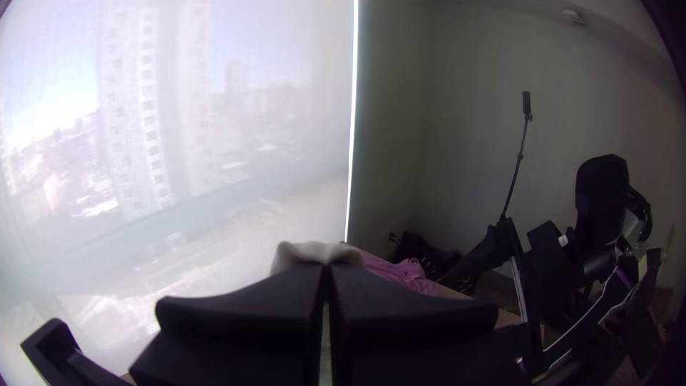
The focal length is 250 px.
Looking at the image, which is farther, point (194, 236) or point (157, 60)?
point (194, 236)

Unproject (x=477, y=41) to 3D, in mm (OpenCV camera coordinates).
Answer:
(947, -1039, 1284)

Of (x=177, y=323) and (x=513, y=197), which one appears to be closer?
(x=177, y=323)

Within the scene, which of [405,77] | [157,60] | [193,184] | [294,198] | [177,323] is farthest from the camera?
[405,77]

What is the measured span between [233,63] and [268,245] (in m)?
0.623

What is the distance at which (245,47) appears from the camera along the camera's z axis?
562 mm

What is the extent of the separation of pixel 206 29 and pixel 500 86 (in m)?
1.670

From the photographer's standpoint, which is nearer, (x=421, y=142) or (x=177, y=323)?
(x=177, y=323)

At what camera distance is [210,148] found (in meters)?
0.588

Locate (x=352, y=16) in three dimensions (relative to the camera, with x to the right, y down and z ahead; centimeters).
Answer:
(5.4, -72.1, 82.9)

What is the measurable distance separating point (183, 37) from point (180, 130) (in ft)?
0.793

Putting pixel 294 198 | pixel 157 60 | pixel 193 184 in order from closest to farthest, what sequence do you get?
1. pixel 157 60
2. pixel 193 184
3. pixel 294 198

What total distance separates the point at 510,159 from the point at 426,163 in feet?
2.123

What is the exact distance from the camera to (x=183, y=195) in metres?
0.561

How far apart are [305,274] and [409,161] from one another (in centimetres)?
161.6

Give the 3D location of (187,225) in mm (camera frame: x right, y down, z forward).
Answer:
(-432, 89, 589)

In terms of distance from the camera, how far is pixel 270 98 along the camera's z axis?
0.686 meters

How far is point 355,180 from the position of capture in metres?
1.172

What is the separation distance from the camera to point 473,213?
66.36 inches

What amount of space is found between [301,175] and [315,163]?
7.6 cm

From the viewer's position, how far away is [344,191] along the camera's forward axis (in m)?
1.125

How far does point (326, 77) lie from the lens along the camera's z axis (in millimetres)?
840

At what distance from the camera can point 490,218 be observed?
1.608 meters
